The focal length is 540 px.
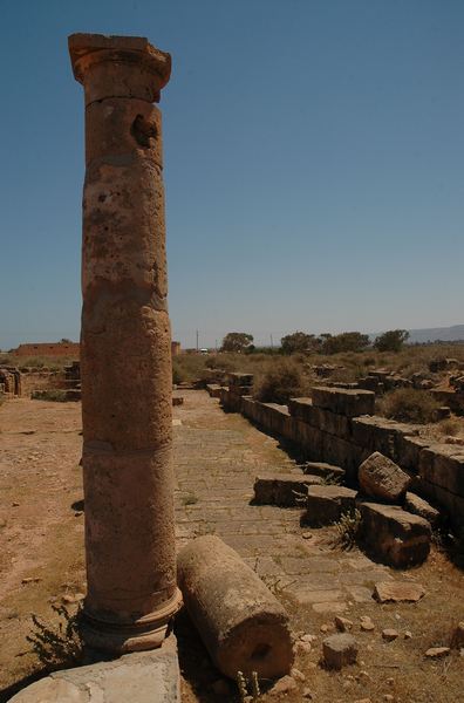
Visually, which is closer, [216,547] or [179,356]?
[216,547]

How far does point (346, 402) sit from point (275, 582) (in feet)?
17.2

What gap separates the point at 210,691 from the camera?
12.1ft

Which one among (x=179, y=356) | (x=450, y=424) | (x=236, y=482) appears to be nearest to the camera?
(x=236, y=482)

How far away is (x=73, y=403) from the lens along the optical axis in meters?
21.5

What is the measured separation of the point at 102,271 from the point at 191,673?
2941mm

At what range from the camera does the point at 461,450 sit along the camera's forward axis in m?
6.89

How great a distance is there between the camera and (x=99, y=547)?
147 inches

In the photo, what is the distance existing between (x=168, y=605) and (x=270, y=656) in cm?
82

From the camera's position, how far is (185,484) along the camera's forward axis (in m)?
9.48

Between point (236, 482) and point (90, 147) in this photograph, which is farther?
point (236, 482)

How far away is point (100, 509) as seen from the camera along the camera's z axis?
372 centimetres

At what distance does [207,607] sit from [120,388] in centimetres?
182

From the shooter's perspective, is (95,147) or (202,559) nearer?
(95,147)

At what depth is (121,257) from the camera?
12.0ft

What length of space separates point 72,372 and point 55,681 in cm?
2547

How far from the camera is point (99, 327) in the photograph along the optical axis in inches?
145

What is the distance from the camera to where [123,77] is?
3.77 metres

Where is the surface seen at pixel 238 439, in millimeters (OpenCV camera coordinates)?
(164, 2249, 13617)

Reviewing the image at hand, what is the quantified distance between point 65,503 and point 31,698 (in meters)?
5.75

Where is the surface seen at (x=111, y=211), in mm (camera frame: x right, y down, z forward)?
(-827, -964, 3686)

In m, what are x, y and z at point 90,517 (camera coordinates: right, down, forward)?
(-1.00, 1.17, 3.79)

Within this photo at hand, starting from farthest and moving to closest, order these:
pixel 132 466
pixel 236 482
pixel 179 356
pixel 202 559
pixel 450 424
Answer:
pixel 179 356, pixel 450 424, pixel 236 482, pixel 202 559, pixel 132 466
